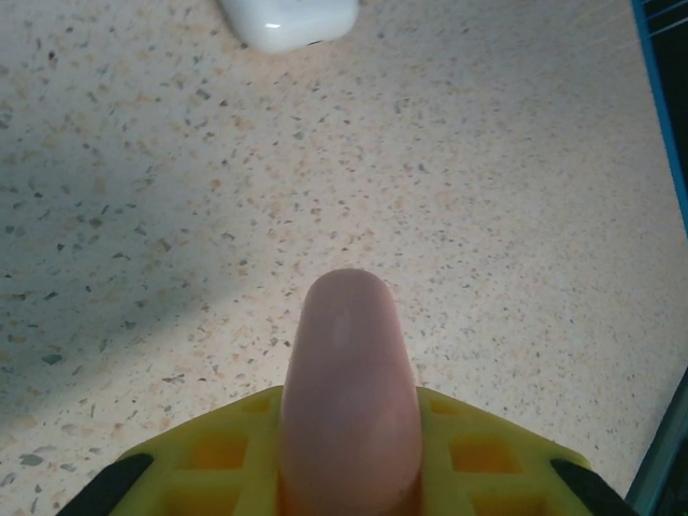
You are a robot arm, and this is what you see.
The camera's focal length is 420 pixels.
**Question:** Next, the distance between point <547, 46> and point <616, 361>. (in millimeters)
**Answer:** ~249 mm.

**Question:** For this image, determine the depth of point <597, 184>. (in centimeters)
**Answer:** ~33.8 cm.

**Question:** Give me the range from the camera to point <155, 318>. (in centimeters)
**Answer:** ~13.3 cm.

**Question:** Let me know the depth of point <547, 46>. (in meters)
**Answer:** ~0.310 m.

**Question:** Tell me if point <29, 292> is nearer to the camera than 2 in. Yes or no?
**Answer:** No.

